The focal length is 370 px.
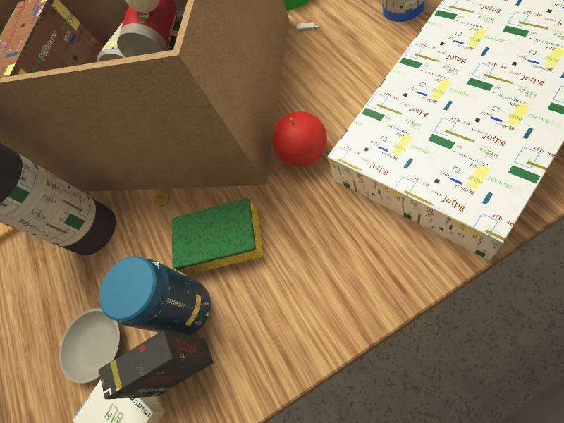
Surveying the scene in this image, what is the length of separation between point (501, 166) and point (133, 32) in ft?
1.435

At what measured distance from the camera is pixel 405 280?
0.388m

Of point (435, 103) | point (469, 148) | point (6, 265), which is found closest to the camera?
point (469, 148)

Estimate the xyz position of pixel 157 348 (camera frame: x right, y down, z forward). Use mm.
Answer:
(-114, 126, 341)

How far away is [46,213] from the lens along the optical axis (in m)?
0.427

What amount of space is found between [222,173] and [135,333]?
0.221 metres

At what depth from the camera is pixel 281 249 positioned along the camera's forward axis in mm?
441

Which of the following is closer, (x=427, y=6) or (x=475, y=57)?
(x=475, y=57)

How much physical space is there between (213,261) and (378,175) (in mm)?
208

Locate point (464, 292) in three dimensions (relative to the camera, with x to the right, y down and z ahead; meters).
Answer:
(0.497, 0.220, 1.015)

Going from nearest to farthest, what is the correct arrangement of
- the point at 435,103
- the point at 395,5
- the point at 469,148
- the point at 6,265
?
1. the point at 469,148
2. the point at 435,103
3. the point at 395,5
4. the point at 6,265

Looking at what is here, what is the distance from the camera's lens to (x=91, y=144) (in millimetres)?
436

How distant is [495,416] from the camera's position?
0.888 m

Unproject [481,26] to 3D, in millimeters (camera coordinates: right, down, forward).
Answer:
(225, -209, 421)

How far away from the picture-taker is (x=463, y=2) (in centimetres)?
44.2

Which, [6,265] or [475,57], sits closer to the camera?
[475,57]

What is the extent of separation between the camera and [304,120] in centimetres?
43.3

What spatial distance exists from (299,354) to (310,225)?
14.5 centimetres

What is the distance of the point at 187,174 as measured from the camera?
1.574ft

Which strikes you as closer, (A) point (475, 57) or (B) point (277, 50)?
(A) point (475, 57)

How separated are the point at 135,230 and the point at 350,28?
0.428 meters

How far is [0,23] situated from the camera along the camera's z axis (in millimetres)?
549

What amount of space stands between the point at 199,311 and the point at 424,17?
49.4 centimetres
